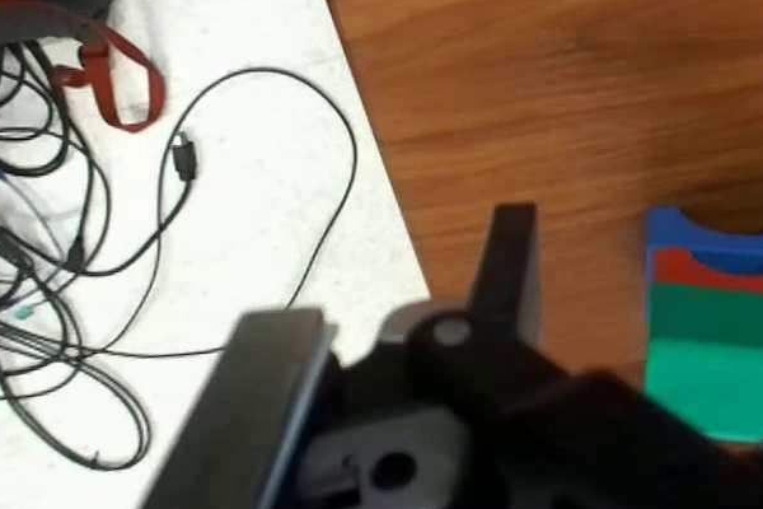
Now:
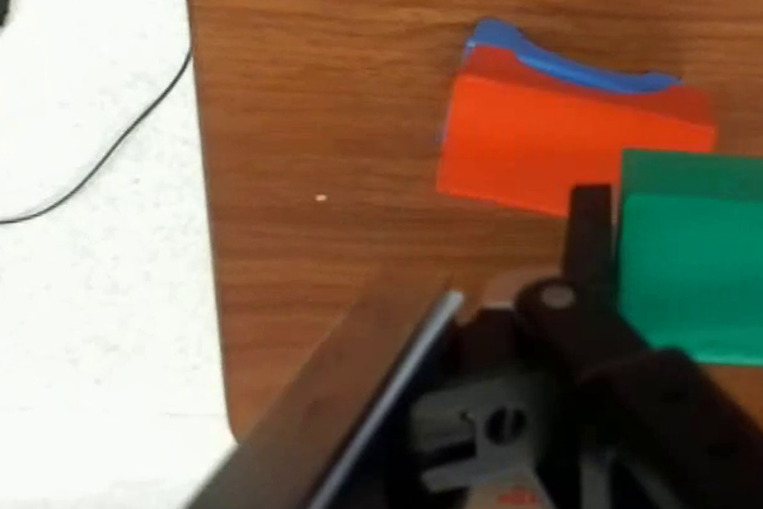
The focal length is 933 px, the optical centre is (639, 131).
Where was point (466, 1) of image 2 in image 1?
[631, 198]
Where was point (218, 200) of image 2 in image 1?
hidden
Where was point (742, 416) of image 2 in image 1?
on the gripper
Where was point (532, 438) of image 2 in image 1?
on the gripper
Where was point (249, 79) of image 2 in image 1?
hidden
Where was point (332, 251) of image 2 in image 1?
hidden
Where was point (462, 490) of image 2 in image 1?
on the gripper
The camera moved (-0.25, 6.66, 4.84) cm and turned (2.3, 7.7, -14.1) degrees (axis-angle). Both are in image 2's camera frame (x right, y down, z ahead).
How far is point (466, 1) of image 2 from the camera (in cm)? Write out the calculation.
Same point in image 1: (631, 198)
Lens distortion: small
Corrected for the turn = (631, 198) rotated by (-2.3, -7.7, 14.1) degrees = (485, 217)
Disparity in y = 217 − 1 = 216 px
Pixels from centre = 217 − 131 = 86 px
Depth = (focal length × move down − pixels from centre × move ahead) / disparity = (933 × 6.66 − 86 × 4.84) / 216 = (6213.78 − 416.24) / 216 = 5797.54 / 216 = 26.8 cm
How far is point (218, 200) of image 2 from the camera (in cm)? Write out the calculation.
Same point in image 1: hidden, so can't triangulate
Depth by eye ≈ 29.0 cm
